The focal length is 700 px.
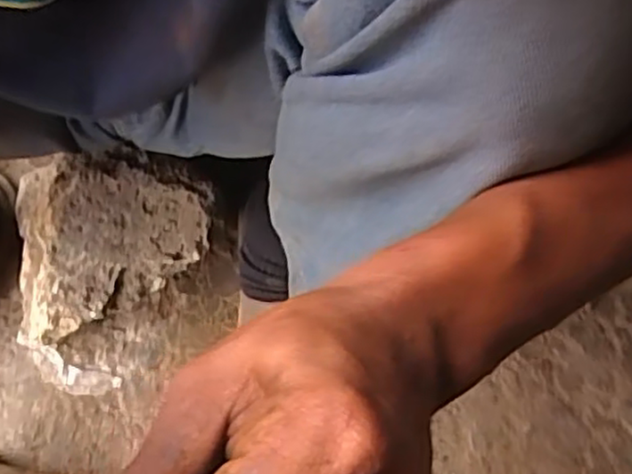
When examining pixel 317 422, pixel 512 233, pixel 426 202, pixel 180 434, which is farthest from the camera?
pixel 426 202

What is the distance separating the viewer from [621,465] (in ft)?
2.058

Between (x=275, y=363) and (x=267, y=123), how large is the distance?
9.51 inches

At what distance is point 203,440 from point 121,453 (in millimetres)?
431

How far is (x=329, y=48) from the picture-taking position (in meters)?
0.265

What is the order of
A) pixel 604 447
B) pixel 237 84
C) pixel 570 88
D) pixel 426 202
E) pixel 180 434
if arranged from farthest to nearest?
pixel 604 447 → pixel 237 84 → pixel 426 202 → pixel 570 88 → pixel 180 434

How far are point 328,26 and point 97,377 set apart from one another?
451 millimetres

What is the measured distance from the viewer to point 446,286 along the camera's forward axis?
0.238 metres

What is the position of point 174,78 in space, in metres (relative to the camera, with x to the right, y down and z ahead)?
(-0.069, -0.077, 0.339)

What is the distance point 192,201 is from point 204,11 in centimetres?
29.0

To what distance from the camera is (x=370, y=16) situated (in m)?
0.246

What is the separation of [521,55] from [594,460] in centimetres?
51.7

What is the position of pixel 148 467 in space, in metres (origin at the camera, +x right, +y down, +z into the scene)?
(-0.047, 0.065, 0.195)

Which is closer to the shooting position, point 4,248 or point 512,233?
point 512,233

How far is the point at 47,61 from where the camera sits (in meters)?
0.329

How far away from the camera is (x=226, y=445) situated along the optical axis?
0.654ft

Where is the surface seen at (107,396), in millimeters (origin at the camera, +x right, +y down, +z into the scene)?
(-183, 141, 606)

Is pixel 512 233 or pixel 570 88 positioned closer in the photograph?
pixel 570 88

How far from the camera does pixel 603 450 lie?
2.070 feet

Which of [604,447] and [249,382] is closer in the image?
[249,382]

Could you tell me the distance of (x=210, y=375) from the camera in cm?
20.7

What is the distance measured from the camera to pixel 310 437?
165 millimetres

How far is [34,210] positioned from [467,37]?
1.455 feet
